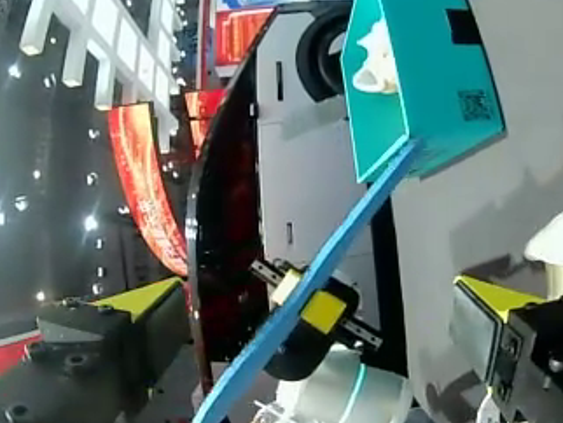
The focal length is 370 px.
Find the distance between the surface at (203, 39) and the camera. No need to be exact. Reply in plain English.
Its depth is about 22 ft.
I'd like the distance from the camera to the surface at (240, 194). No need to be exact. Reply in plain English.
Around 10 ft.
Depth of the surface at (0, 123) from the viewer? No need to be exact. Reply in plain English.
14 ft from the camera.
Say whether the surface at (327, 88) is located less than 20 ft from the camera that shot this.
yes
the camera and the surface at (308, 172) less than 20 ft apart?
yes
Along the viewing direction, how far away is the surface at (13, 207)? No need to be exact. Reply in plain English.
Roughly 15 ft from the viewpoint.
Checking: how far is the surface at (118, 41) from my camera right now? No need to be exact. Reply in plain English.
That's 21 ft.
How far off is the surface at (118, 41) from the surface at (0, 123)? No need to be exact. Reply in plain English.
approx 10 ft
